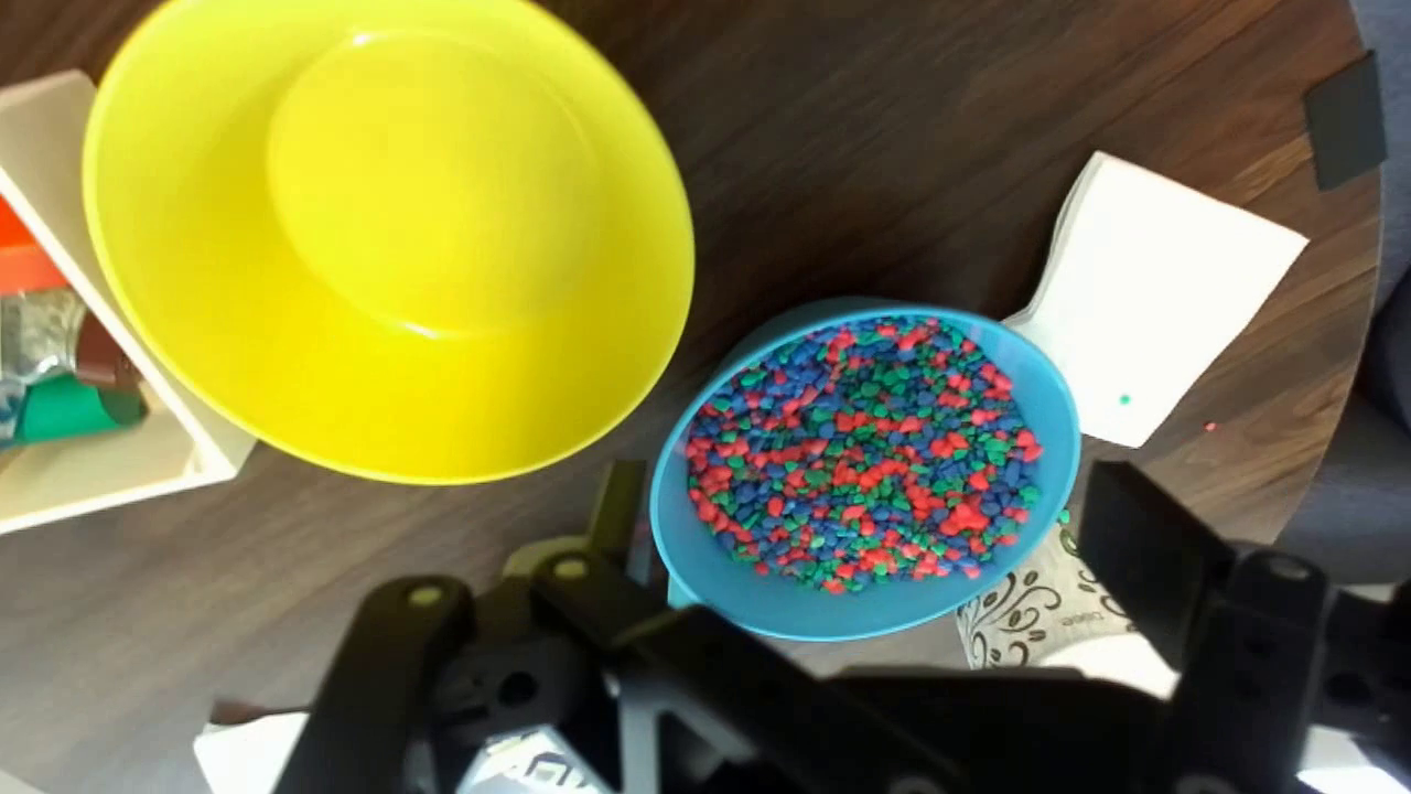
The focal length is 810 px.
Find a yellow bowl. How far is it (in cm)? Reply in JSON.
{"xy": [441, 414], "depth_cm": 31.2}
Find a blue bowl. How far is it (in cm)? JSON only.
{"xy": [822, 612], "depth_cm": 37.9}
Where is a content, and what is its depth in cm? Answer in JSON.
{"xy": [859, 453], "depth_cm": 35.9}
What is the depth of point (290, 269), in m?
0.308
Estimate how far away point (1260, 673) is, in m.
0.086
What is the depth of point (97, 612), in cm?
41.0
